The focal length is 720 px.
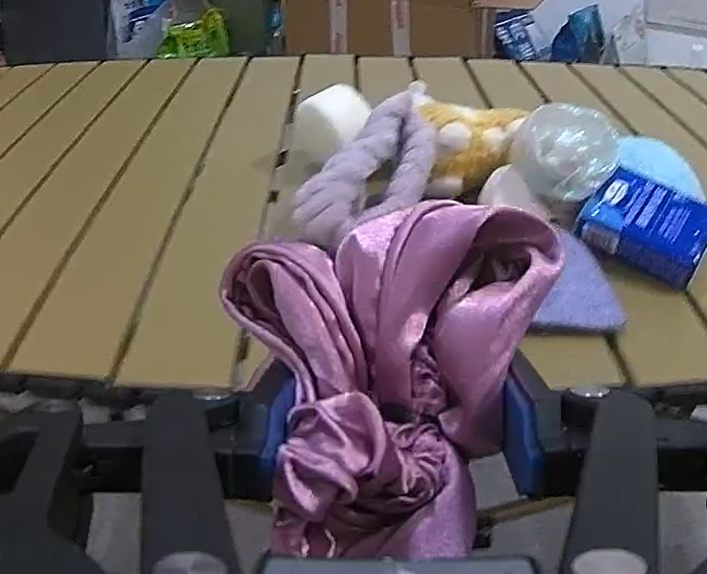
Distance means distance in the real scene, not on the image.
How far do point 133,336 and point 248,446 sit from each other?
0.267 metres

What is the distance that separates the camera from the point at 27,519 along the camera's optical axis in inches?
2.78

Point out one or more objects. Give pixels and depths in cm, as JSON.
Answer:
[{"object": "slatted wooden table", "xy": [22, 197], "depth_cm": 49.0}]

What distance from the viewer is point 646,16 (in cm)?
201.4

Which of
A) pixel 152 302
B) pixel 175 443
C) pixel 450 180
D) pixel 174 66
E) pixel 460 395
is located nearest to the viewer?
pixel 175 443

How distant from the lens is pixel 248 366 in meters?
0.337

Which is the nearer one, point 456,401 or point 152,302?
point 456,401

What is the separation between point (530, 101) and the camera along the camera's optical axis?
25.95 inches

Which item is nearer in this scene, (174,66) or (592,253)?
(592,253)

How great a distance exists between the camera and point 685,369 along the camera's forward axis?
1.070 ft

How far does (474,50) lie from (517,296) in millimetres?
1710

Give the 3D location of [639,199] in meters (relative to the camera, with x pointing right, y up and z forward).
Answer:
(0.168, 0.049, 0.399)

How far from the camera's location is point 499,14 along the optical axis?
202.2 centimetres

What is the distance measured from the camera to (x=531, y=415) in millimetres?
113

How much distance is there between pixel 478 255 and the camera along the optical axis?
14.3 cm

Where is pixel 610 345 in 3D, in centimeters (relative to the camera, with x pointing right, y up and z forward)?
(12.8, -3.1, 34.4)

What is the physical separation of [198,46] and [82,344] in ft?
6.142

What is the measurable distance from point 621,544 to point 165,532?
0.047 metres
